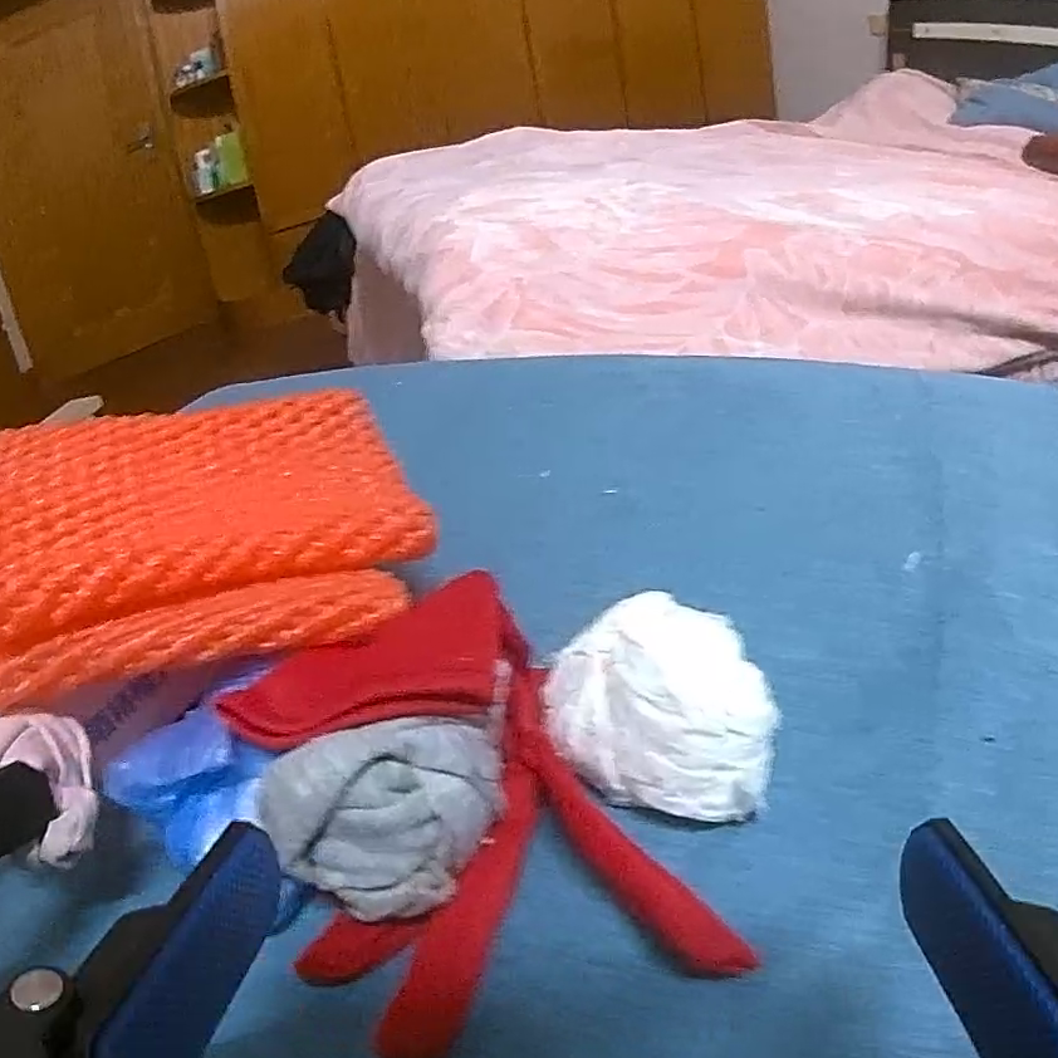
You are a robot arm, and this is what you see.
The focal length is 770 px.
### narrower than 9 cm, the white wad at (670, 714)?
Yep

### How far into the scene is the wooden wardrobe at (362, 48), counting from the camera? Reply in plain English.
In camera coordinates, the wooden wardrobe at (362, 48) has a depth of 220.9 cm.

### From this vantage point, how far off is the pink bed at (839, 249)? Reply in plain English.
The scene depth at the pink bed at (839, 249) is 61.0 cm.

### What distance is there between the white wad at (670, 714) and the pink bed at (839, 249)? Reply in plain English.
The pink bed at (839, 249) lies at a distance from the white wad at (670, 714) of about 59.6 cm.

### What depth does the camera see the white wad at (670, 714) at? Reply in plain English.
The z-distance from the camera to the white wad at (670, 714) is 17.7 cm.

